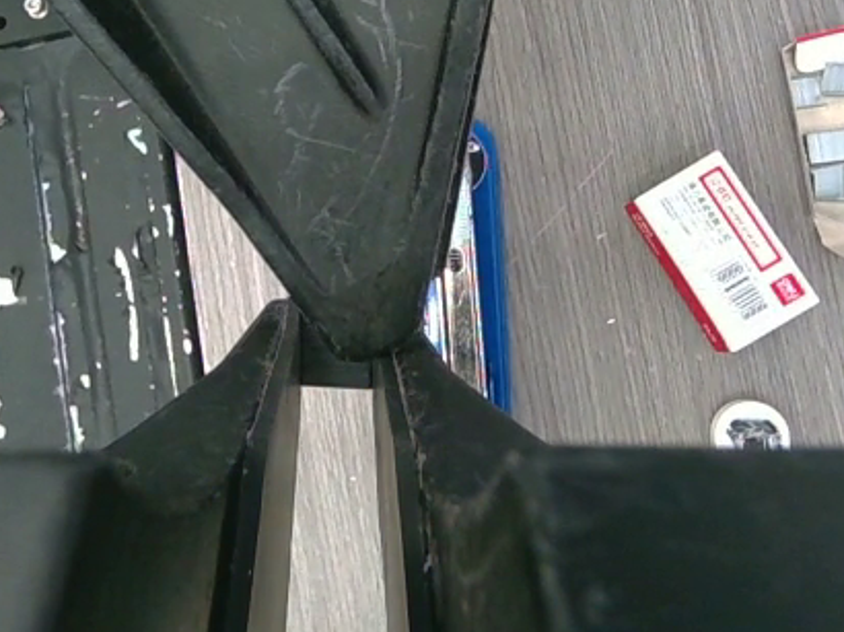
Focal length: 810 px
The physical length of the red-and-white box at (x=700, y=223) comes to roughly 0.067 m.
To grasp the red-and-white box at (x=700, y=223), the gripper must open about 0.040 m.
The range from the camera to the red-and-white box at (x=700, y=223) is 0.307 m.
